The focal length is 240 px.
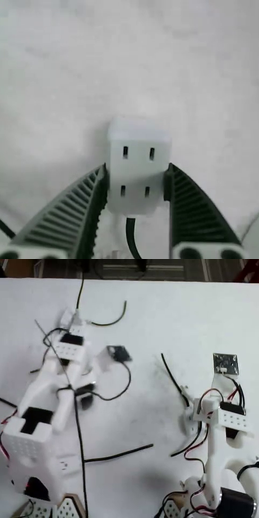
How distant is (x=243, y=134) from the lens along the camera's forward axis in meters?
0.137

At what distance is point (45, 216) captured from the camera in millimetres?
88

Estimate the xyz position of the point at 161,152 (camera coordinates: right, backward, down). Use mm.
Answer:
(15, -114, 11)

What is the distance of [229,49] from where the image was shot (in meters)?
0.110

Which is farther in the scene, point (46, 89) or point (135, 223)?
point (135, 223)

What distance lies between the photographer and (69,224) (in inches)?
3.42

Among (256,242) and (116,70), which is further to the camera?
(256,242)

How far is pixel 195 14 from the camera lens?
9.9cm

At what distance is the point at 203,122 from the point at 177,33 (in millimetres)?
48

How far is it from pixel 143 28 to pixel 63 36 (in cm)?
3.2

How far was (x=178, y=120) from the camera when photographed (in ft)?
0.410

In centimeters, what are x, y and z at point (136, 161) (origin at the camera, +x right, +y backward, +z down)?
(0.3, -11.5, 1.5)

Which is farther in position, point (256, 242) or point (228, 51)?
point (256, 242)

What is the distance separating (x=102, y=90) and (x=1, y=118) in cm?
4.7

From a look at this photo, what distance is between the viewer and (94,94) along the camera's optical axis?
11.0 cm

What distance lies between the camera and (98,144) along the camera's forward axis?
125 mm

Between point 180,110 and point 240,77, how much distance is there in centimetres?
3.2

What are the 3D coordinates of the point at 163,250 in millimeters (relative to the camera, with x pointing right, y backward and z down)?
(25, -185, 90)

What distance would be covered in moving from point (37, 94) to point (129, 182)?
5.9cm

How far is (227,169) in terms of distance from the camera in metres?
0.150

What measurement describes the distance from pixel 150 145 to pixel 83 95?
38 mm
